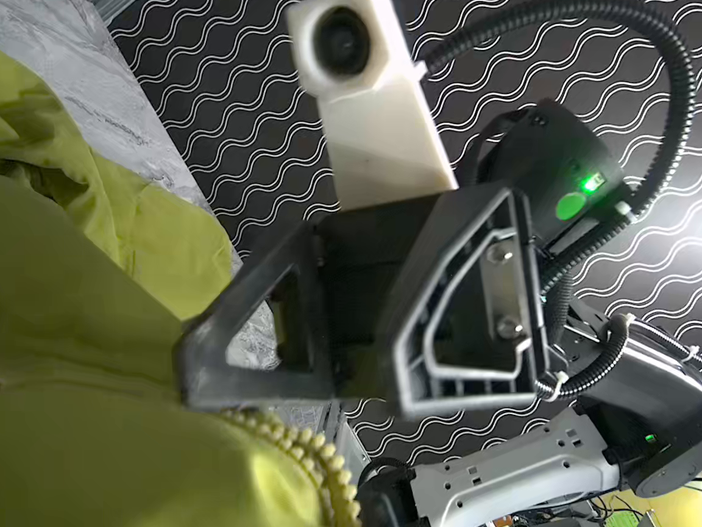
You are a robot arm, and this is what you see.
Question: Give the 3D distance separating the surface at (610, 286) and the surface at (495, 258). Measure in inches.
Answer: 23.1 in

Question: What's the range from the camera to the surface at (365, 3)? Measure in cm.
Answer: 12.9 cm

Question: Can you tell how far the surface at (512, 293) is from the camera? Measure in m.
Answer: 0.125 m

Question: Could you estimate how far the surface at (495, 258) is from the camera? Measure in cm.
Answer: 12.3 cm

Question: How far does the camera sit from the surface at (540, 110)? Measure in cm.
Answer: 19.8 cm

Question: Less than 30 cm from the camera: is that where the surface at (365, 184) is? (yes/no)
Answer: yes

